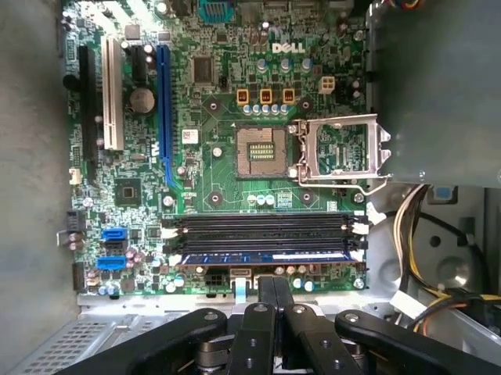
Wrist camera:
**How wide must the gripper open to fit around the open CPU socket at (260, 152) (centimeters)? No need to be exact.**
Around 4 cm

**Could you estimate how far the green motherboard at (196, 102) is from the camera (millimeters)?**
Around 249 mm

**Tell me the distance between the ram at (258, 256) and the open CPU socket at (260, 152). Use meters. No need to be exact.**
Around 0.08 m

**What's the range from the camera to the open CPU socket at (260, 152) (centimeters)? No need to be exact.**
Around 25 cm

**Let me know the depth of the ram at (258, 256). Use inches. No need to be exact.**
Around 9 in

